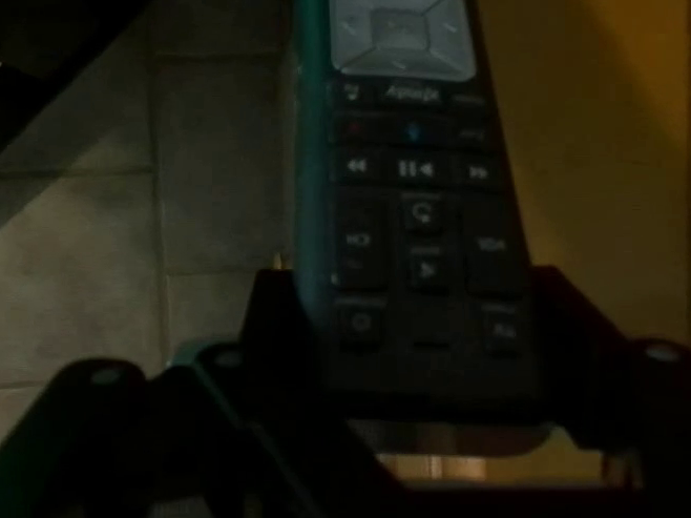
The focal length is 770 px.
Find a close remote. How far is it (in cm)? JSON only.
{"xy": [410, 250], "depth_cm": 14.9}
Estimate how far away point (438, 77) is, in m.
0.17
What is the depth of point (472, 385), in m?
0.14
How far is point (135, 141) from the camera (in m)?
1.09
